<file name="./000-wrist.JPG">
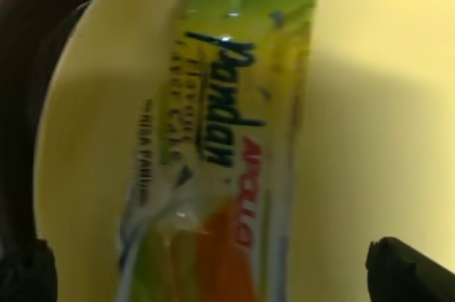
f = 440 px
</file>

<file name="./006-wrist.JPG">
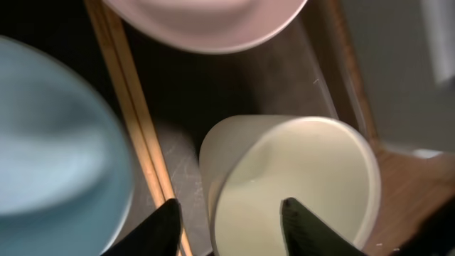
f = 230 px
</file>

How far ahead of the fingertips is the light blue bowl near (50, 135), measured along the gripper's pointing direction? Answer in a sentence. Projected onto the approach axis, the distance from the fingertips to the light blue bowl near (50, 135) comes to 1.9 inches.
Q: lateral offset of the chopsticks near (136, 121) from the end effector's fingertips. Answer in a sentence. Measured sideways from the fingers, the position of the chopsticks near (136, 121) is 2.3 inches left.
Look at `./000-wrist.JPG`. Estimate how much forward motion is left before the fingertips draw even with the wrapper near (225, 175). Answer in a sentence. Looking down the gripper's axis, the fingertips are behind the wrapper near (225, 175) by 1.2 inches.
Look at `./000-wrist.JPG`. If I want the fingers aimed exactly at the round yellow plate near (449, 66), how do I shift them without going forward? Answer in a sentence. The end effector points straight at the round yellow plate near (449, 66) after shifting 3.0 inches right and 0.9 inches up.
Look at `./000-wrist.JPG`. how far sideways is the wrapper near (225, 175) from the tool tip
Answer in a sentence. The side-to-side move that centers the gripper on the wrapper near (225, 175) is 0.2 inches right.
